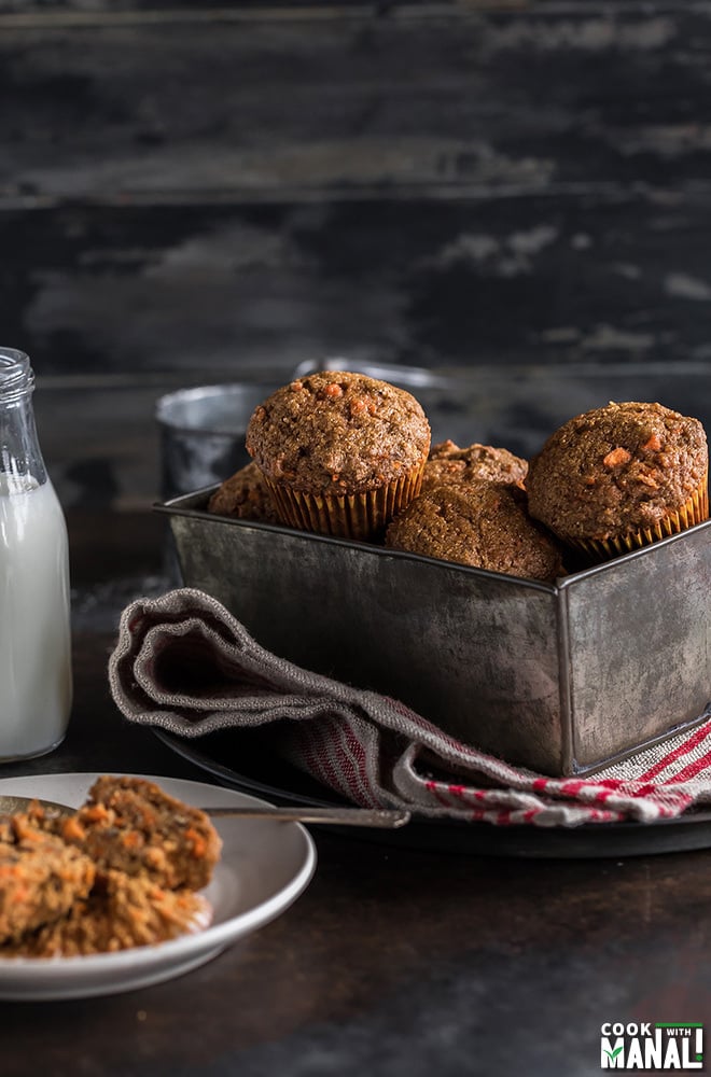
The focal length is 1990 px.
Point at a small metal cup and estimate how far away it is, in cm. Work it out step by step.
Position in the image: (205, 433)
Edge pixels: (161, 492), (246, 381)
Span in the image = √((246 - 161)² + (492 - 381)²) = 140 px
Real span ≈ 7.1 cm
Distance = focal length × real span / span in the image = 1990 × 7.1 / 140 = 100.9 cm
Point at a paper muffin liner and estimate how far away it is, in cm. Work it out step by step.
Position in the image: (346, 507)
Edge pixels: (278, 514), (416, 495)
Span in the image = √((416 - 278)² + (514 - 495)²) = 139 px
Real span ≈ 5.4 cm
Distance = focal length × real span / span in the image = 1990 × 5.4 / 139 = 77.3 cm
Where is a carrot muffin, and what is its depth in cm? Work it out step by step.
Position in the image: (339, 452)
Edge pixels: (247, 437), (423, 463)
Span in the image = √((423 - 247)² + (463 - 437)²) = 178 px
Real span ≈ 6.9 cm
Distance = focal length × real span / span in the image = 1990 × 6.9 / 178 = 77.1 cm
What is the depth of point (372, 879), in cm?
67.9
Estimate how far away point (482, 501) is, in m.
0.762
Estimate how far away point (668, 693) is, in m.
0.751
